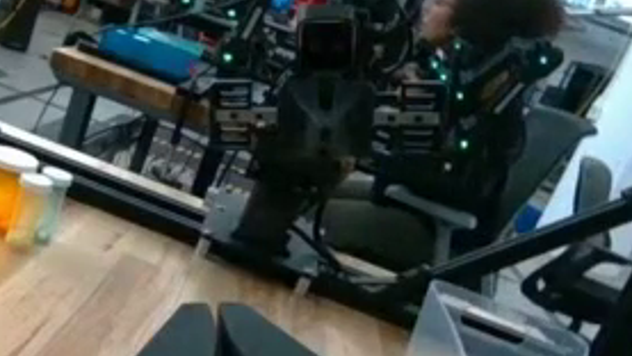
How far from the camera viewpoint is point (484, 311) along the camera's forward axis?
2.353 ft

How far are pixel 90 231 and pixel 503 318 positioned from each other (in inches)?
15.48

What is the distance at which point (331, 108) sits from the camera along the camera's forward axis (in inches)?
24.32

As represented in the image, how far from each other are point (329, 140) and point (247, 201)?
0.209 m

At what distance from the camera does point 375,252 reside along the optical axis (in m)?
0.807

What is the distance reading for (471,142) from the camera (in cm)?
61.6

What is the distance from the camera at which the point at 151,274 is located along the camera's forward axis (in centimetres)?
64.8

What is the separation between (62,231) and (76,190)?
0.110 meters

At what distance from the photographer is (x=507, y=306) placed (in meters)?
0.742

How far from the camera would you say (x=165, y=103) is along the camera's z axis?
1755 millimetres

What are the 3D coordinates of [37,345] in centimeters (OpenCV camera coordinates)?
(-18.1, 11.0, 45.7)

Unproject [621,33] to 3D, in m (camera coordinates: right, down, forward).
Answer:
(1.938, -0.934, 5.357)

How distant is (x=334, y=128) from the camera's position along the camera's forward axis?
2.015ft

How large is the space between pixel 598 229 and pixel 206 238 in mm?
374

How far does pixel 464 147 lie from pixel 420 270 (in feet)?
0.671

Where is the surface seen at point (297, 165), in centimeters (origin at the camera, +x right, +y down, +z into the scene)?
(-2.0, -1.2, 74.5)

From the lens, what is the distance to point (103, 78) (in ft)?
5.781
